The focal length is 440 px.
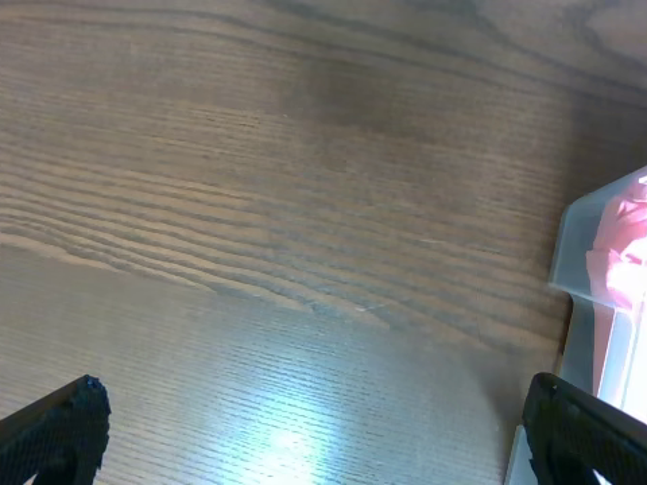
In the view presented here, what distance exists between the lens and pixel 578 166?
0.33m

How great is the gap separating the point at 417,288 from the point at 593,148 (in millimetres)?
165

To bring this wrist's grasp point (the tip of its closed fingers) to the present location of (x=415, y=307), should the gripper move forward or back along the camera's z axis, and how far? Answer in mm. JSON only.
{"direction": "forward", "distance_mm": 234}

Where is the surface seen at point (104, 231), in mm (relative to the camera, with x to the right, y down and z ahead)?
(-178, -9, 346)

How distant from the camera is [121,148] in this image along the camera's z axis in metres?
0.35

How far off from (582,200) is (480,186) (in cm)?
7.3

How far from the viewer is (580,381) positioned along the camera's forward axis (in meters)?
0.32

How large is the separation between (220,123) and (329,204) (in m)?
0.11

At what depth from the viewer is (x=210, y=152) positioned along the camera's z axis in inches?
13.53

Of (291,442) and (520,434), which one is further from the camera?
(291,442)

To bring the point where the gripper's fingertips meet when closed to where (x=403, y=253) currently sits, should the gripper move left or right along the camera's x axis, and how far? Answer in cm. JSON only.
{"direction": "right", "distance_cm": 6.5}

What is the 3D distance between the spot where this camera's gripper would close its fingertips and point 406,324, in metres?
0.24

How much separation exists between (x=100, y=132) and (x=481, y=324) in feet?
1.10

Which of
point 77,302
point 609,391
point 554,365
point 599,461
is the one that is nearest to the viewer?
point 599,461

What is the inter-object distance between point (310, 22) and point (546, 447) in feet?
1.12

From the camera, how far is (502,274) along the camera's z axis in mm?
327

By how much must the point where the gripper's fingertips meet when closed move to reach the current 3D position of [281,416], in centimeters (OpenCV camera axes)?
(-2.8, 9.9, 23.7)

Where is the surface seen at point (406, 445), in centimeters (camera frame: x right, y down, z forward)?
(6.1, 15.0, 32.6)

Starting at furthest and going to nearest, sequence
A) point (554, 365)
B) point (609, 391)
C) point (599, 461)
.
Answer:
point (554, 365) → point (609, 391) → point (599, 461)

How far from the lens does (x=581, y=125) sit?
32.8 cm

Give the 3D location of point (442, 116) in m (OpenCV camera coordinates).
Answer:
(0.090, -0.095, 0.334)

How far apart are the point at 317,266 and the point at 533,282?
15.9cm

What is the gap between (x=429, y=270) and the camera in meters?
0.33

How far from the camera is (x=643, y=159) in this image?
0.33 metres

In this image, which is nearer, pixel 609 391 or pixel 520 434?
pixel 520 434

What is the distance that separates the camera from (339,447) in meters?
0.33

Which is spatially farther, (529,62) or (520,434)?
(529,62)
